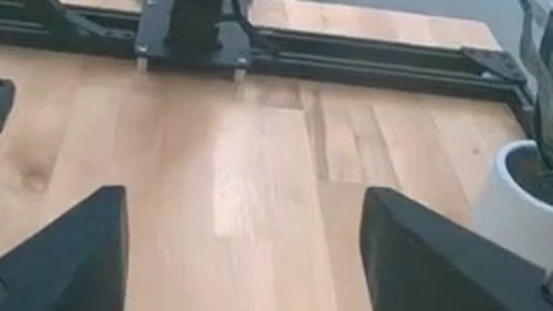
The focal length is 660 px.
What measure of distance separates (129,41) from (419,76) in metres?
0.325

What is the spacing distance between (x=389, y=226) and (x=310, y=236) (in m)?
0.466

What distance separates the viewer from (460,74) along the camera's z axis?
0.777 m

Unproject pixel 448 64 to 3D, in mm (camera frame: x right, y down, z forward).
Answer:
(193, -106, 787)

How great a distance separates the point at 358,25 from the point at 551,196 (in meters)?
0.366

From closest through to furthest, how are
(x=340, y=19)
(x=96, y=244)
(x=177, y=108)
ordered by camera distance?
1. (x=96, y=244)
2. (x=177, y=108)
3. (x=340, y=19)

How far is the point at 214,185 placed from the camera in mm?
582

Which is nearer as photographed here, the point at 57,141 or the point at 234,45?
the point at 57,141

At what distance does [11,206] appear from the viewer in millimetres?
512

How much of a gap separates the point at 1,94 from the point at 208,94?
27.5 cm

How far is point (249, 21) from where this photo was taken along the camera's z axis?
794mm

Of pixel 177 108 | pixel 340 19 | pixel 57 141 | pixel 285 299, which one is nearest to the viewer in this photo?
pixel 285 299

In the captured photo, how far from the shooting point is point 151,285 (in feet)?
1.595

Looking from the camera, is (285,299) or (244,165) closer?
(285,299)

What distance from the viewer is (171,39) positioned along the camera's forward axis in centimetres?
69.6

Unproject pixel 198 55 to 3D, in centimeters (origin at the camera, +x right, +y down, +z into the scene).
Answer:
(-8.5, -10.7, 69.4)

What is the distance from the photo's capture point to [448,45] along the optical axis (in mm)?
826

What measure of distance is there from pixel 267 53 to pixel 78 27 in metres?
0.209

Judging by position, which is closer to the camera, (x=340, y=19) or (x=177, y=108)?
(x=177, y=108)

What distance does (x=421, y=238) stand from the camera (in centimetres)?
8.9

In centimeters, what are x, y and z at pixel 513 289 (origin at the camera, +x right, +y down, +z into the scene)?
(2.5, 1.4, 7.5)

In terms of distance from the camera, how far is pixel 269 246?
1.779ft

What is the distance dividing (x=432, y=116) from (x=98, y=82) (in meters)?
0.356
